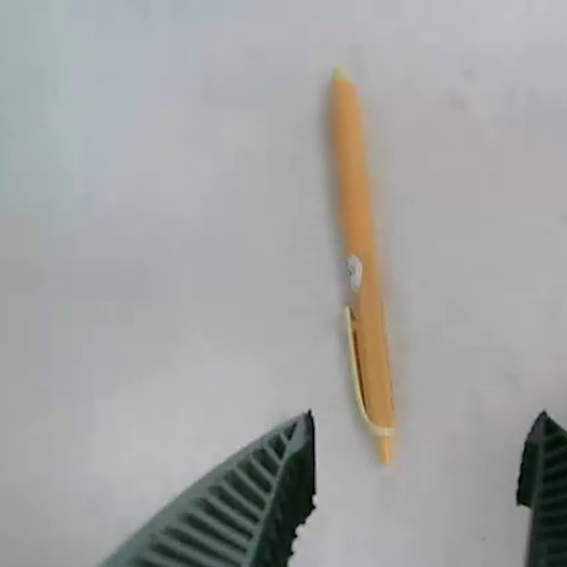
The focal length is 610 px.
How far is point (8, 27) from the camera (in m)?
0.247
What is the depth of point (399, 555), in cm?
24.2
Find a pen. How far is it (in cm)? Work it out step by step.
Pixel: (366, 312)
Opposite edges: (338, 70), (379, 457)
Apparent span = √((379 − 338)² + (457 − 70)²) = 389 px
Real span ≈ 15.0 cm
Distance = focal length × real span / apparent span = 610 × 15.0 / 389 = 23.5 cm
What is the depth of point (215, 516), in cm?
10.1
